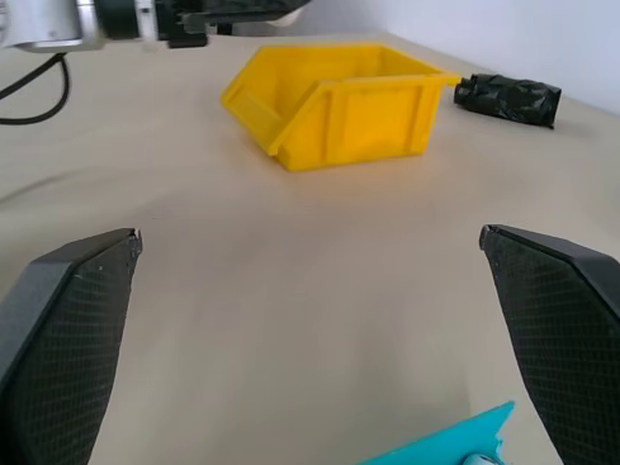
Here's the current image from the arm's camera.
(1) Which is the more faraway one, pixel x=237, y=383 or pixel x=607, y=459?
Solution: pixel x=237, y=383
(2) Of pixel x=498, y=79 and pixel x=320, y=88, which is a longer way from the camera?
Solution: pixel x=498, y=79
(3) So which is further, pixel x=241, y=408 or pixel x=261, y=213?
Solution: pixel x=261, y=213
(4) How far away does pixel x=235, y=350 sit from the point where this was shot in cm?
Solution: 24.5 cm
